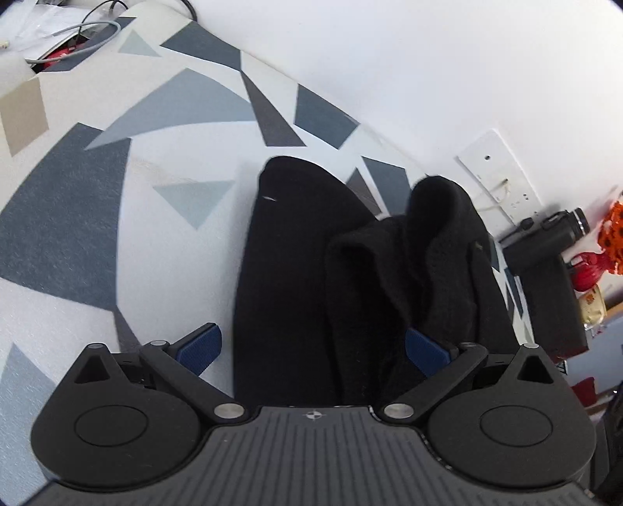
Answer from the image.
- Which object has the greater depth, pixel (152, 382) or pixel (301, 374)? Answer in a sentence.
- I'd go with pixel (301, 374).
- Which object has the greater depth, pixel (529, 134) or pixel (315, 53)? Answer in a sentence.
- I'd go with pixel (529, 134).
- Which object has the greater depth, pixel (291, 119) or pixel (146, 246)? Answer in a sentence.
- I'd go with pixel (291, 119).
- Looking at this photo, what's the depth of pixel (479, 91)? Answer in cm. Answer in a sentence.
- The depth is 34.3 cm.
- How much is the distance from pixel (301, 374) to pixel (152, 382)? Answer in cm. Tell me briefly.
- Roughly 9.5 cm in a straight line.
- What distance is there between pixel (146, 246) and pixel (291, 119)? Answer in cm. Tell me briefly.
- Looks like 21.2 cm.
